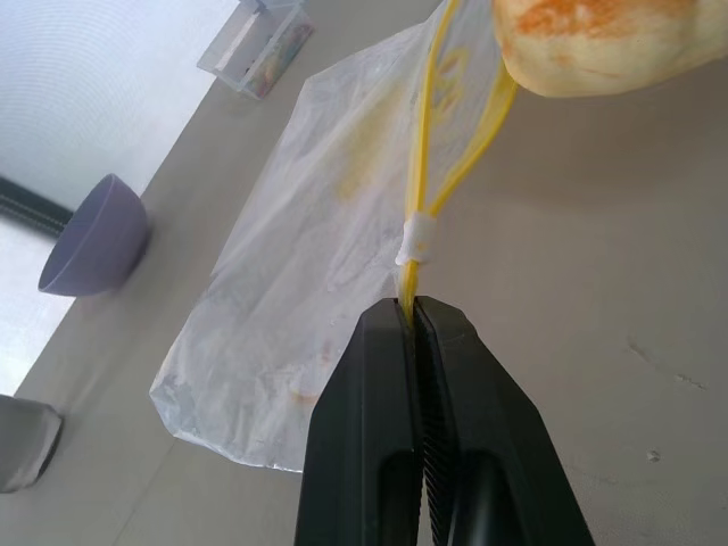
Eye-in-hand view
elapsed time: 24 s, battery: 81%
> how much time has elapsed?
24 seconds have elapsed.
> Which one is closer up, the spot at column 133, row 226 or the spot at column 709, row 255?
The spot at column 709, row 255
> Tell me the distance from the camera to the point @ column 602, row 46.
About 4.9 inches
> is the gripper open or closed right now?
closed on a thin yellow strip
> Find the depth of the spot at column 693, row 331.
About 5.0 inches
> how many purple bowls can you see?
there's one purple bowl.
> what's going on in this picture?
a black gripper is holding a looped yellow strip with a white band around it, above a grey table with a clear plastic bag, a purple bowl and a few other things on it.
